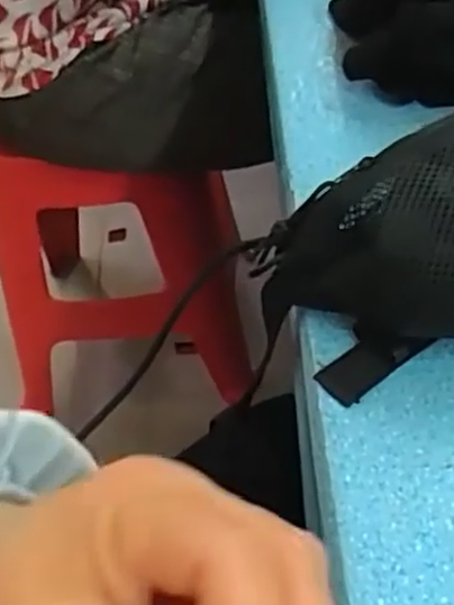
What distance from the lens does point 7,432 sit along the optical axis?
0.267 meters

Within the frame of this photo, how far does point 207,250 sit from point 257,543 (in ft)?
2.685

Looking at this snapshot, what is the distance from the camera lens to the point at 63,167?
3.065 feet

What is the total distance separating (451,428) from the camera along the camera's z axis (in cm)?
35.6

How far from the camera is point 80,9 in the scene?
77.2cm

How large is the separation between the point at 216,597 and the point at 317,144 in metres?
0.388

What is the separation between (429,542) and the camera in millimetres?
322

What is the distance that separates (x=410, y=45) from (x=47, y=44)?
16.40 inches

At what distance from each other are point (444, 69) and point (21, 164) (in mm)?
575

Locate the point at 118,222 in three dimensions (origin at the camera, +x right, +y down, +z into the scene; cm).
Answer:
(-20.3, -15.6, 151.9)

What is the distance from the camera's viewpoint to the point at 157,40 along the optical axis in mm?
789

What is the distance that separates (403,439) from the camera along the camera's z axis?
355 mm

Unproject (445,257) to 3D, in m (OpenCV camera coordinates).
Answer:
(0.099, -0.020, 0.341)

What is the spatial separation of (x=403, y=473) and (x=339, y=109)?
284mm

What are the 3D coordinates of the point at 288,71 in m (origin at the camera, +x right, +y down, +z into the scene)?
(0.047, -0.174, 0.571)

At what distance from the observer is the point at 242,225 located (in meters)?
0.970

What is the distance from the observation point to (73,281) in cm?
145.9

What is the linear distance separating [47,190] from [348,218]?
0.655 metres
